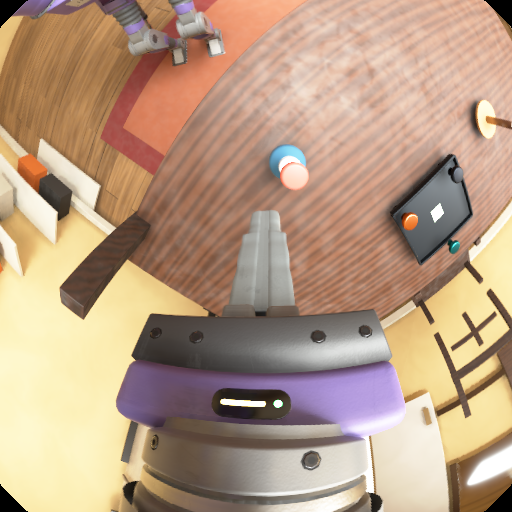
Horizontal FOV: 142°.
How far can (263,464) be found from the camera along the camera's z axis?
2.2 centimetres

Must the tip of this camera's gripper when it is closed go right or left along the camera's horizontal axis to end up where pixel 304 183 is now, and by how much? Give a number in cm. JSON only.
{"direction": "right", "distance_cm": 5.0}

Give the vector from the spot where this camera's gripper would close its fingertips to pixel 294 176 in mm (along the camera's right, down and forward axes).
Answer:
(37, -64, 61)

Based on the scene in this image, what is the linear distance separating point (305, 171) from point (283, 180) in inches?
1.11

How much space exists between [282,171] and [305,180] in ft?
0.096

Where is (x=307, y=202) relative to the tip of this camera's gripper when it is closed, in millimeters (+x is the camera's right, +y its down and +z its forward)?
(87, -69, 198)

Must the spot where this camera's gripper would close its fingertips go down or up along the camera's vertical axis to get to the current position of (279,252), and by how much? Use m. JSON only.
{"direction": "down", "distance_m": 0.027}

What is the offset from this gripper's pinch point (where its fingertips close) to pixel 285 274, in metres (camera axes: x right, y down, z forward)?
(0.006, 0.038, -0.070)

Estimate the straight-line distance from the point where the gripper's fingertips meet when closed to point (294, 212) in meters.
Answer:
0.227

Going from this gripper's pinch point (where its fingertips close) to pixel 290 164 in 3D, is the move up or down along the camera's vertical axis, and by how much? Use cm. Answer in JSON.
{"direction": "up", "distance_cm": 7.6}

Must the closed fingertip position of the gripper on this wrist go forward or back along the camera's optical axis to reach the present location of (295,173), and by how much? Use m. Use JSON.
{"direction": "forward", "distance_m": 0.059}

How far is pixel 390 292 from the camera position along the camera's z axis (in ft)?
1.603

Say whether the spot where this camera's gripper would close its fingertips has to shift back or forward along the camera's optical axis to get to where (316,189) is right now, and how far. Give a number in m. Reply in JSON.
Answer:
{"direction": "forward", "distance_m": 0.182}

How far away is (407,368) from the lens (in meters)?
1.248

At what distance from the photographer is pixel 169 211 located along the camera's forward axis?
387 mm

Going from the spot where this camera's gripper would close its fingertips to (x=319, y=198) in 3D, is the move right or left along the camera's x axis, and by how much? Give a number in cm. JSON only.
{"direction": "right", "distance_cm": 10.9}

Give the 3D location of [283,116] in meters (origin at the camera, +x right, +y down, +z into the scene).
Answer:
(0.044, -0.224, 0.278)

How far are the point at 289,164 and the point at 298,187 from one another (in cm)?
3.0

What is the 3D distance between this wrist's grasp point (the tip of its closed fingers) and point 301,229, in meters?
0.247

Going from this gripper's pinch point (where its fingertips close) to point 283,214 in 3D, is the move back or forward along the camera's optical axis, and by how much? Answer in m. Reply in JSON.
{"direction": "forward", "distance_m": 0.215}
